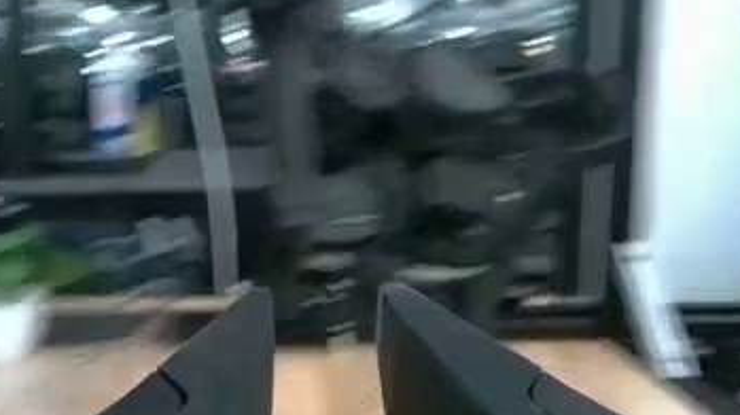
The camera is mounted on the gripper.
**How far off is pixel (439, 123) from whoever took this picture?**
About 52.5 cm.

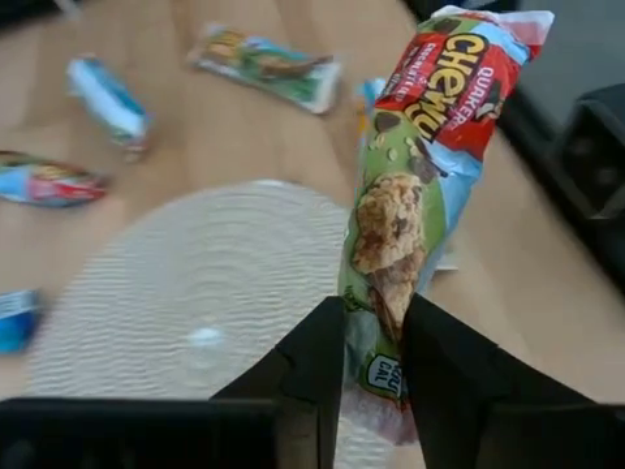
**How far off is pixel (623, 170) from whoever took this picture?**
About 17.1 cm.

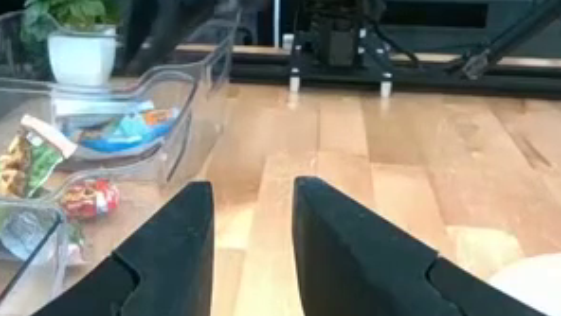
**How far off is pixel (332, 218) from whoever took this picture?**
About 9.0 cm.

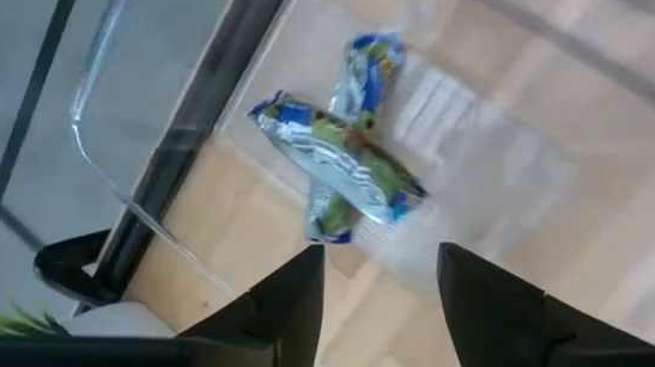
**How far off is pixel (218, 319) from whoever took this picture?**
About 6.3 cm.

